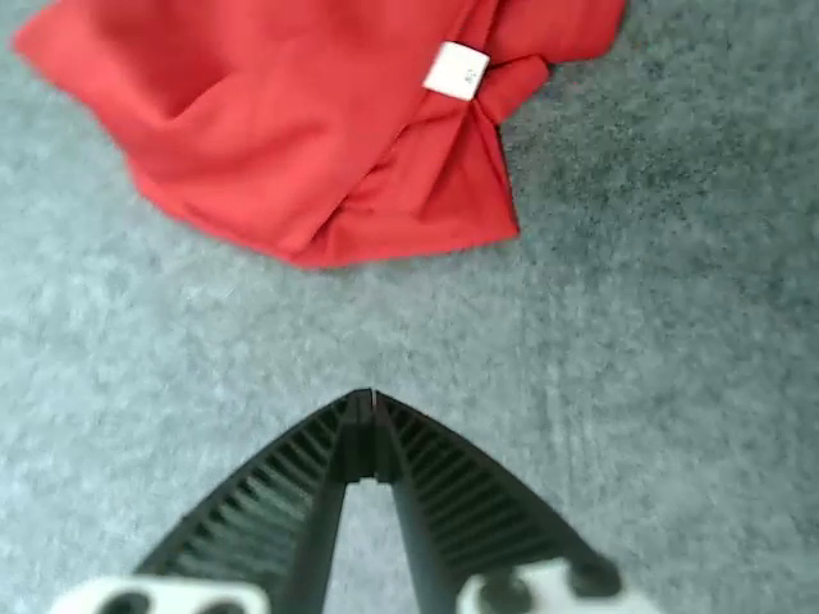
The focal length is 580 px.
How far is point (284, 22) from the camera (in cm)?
18.2
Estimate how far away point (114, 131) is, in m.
0.201
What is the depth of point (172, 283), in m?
0.256
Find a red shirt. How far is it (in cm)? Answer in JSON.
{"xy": [279, 124], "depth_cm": 18.5}
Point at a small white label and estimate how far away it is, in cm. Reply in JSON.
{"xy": [456, 73], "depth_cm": 18.0}
